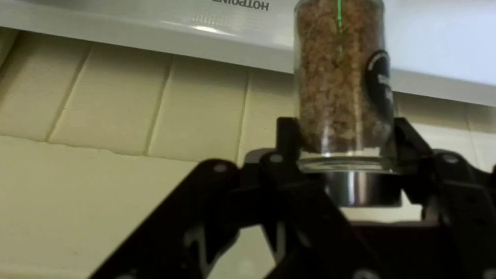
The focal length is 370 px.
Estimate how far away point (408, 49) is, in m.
0.315
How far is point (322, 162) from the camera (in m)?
0.138
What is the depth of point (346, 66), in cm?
14.8
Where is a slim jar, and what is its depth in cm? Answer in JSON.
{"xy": [342, 60], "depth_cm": 14.9}
